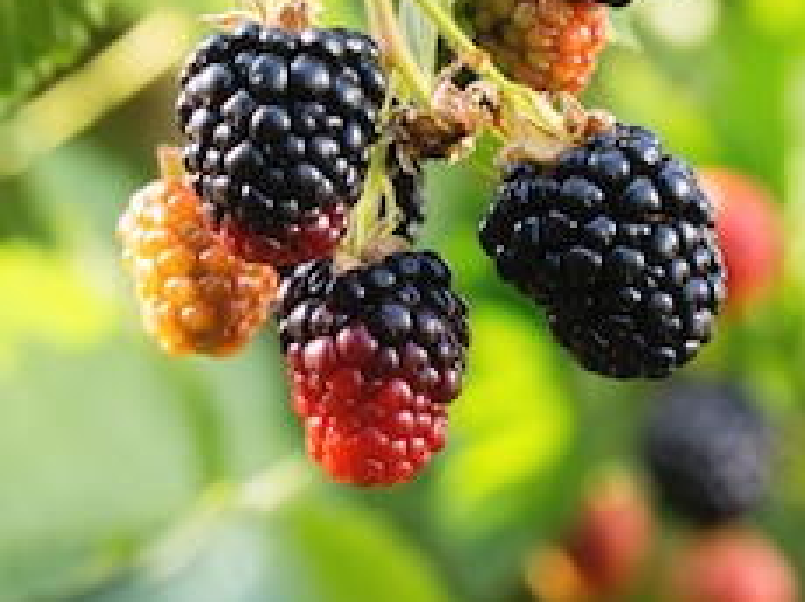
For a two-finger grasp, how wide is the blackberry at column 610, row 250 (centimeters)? 2.0
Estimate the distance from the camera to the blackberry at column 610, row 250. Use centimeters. 37.4
